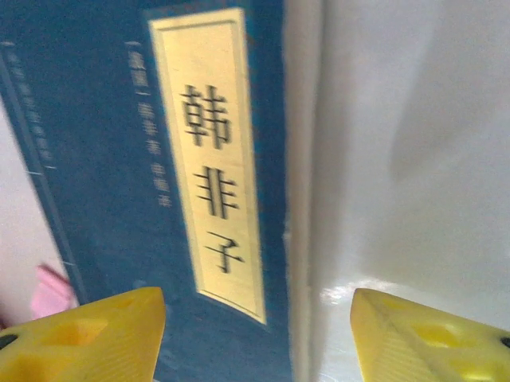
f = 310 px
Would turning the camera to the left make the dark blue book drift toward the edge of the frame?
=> no
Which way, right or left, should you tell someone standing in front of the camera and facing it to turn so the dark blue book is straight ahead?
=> right
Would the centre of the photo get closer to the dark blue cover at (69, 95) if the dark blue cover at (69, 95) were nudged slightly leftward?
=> no
